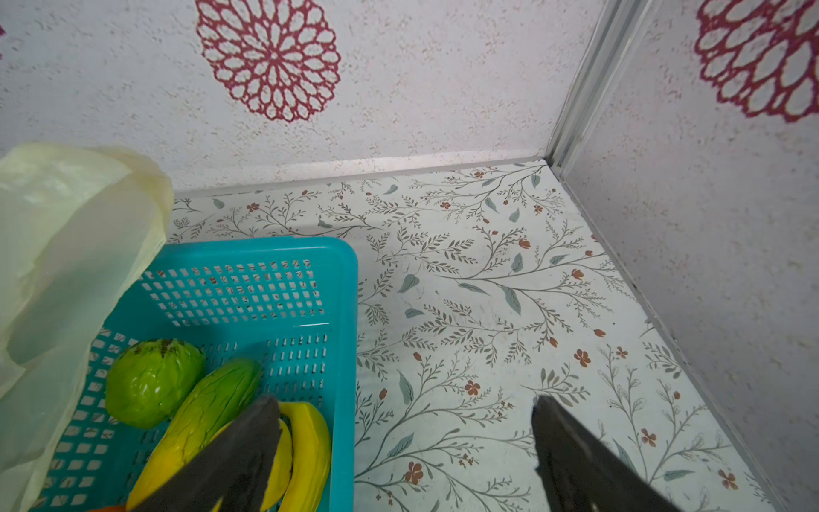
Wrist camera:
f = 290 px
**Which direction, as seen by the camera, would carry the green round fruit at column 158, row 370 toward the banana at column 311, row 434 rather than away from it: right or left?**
right

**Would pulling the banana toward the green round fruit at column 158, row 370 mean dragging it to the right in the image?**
no

